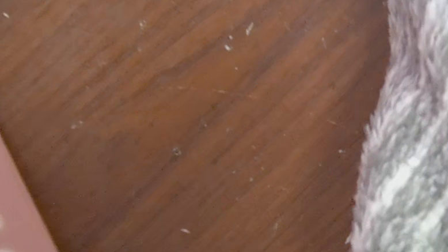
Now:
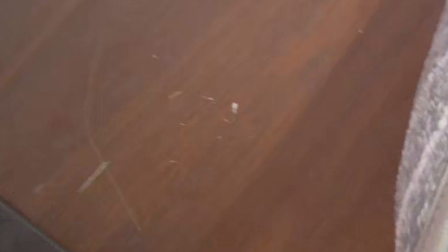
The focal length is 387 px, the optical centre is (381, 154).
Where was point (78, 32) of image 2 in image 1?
out of view
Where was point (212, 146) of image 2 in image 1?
out of view
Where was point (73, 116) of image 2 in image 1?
out of view
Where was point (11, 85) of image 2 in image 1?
out of view
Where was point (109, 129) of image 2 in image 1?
out of view
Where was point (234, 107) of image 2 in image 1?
out of view
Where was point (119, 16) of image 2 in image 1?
out of view
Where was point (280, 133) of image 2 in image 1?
out of view
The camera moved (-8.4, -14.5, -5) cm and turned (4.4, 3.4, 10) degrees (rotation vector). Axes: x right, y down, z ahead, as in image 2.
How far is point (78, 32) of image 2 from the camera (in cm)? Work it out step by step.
Match in image 1: out of view, so can't triangulate
Estimated depth ≈ 26.3 cm
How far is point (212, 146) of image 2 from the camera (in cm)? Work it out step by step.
Match in image 1: out of view, so can't triangulate
Estimated depth ≈ 24.1 cm
